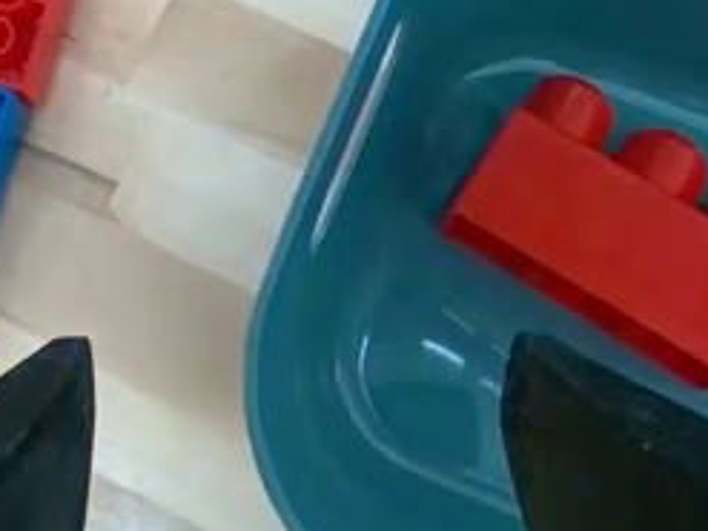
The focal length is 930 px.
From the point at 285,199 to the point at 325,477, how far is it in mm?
116

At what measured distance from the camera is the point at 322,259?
23.3 cm

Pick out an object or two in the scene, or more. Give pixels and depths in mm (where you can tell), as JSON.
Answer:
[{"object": "red block", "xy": [623, 233], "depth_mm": 276}, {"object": "teal tub", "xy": [319, 377]}]

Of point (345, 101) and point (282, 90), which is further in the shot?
point (282, 90)

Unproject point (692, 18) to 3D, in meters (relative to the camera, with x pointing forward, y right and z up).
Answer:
(0.276, 0.095, 0.071)

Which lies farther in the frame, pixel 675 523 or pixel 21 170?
pixel 21 170

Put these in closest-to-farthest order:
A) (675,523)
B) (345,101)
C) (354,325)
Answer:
1. (675,523)
2. (345,101)
3. (354,325)

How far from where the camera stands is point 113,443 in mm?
294

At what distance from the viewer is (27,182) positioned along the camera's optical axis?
0.989ft

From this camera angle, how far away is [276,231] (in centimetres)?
30.6

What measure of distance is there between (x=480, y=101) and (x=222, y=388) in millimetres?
124

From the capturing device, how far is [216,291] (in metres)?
0.302

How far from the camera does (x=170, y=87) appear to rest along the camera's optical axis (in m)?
0.309

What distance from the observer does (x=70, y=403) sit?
0.286 ft

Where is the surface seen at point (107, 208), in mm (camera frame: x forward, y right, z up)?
(303, -83, 19)

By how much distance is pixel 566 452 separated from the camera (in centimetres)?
9.4

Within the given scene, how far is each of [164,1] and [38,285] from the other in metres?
0.106

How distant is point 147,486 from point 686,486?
241 mm
